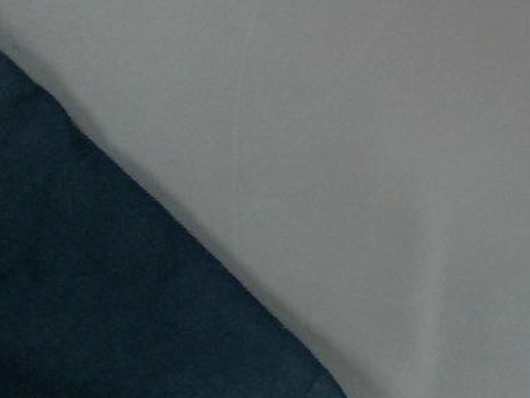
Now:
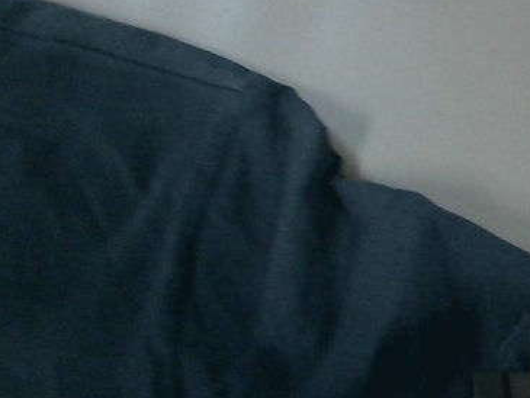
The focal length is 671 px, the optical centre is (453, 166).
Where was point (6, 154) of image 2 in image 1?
out of view
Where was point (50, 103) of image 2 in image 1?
out of view
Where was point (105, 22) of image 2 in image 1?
out of view
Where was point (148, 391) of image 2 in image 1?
out of view
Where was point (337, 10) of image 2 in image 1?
out of view
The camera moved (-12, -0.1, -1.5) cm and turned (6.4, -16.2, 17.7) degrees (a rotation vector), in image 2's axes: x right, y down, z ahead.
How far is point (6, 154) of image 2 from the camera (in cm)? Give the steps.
In image 1: out of view, so can't triangulate
Depth ~ 31.7 cm
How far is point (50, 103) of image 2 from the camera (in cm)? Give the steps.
In image 1: out of view, so can't triangulate
Depth ~ 32.6 cm
